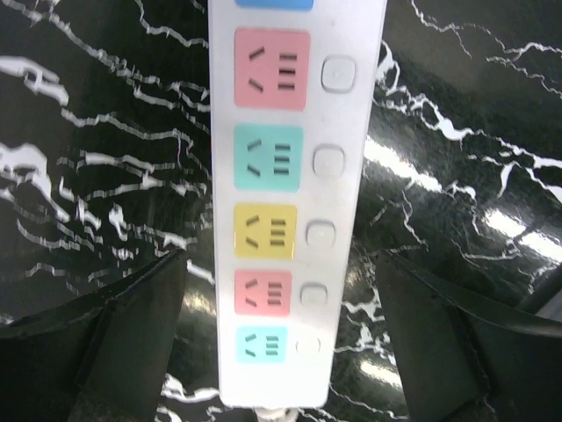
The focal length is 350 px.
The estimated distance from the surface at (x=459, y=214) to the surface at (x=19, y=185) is 0.279 meters.
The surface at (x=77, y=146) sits 0.200 meters from the camera.
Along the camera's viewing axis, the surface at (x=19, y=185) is 0.209 meters out.
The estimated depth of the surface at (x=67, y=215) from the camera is 0.218 meters.
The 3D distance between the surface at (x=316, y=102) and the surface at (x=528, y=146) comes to 0.140 meters.
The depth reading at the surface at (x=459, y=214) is 0.224 meters.
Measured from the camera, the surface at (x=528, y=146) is 0.207 meters away.
